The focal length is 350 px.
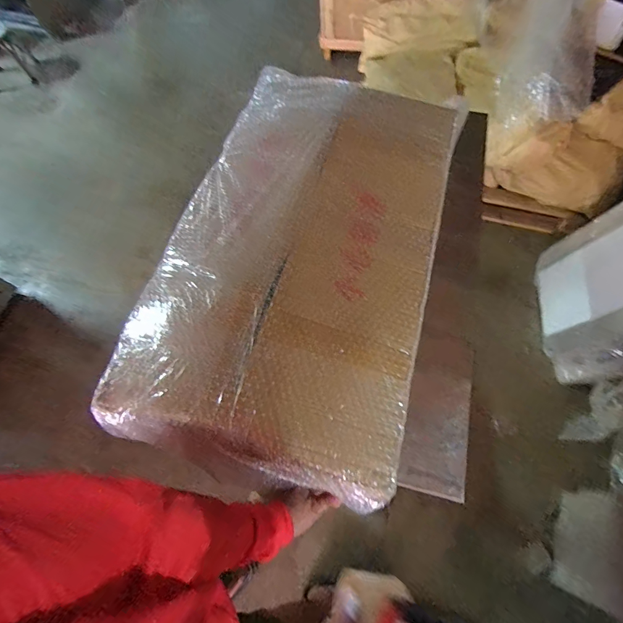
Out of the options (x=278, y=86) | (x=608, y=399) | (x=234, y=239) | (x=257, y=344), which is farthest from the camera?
(x=608, y=399)

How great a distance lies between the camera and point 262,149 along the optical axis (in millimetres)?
667

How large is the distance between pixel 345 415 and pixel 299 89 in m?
0.67

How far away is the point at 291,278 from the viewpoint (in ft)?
1.70

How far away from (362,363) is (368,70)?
185.1cm

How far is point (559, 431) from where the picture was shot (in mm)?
1300

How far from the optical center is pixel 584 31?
1.34 metres

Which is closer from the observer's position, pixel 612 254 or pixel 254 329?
pixel 254 329

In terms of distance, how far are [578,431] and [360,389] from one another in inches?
46.81

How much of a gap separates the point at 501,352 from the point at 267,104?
1353 millimetres

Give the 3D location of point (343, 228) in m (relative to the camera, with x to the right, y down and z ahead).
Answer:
(0.052, -0.135, 0.570)

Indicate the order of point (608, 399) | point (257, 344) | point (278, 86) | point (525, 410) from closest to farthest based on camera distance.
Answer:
point (257, 344)
point (278, 86)
point (608, 399)
point (525, 410)

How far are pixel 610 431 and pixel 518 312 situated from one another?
53.7 centimetres

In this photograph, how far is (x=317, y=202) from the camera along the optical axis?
58.5cm

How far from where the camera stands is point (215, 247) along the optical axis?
565 mm

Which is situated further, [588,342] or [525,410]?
[525,410]

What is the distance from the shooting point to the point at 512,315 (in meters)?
1.53

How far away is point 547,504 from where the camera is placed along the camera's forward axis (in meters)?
1.16

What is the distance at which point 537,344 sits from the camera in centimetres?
145.9

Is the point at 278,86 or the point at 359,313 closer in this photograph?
the point at 359,313

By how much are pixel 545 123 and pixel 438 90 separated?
452mm

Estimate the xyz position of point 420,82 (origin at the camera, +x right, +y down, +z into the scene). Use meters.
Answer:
(0.464, -0.979, 1.491)

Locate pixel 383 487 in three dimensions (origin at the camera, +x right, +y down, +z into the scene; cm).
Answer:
(8.9, 21.7, 43.8)
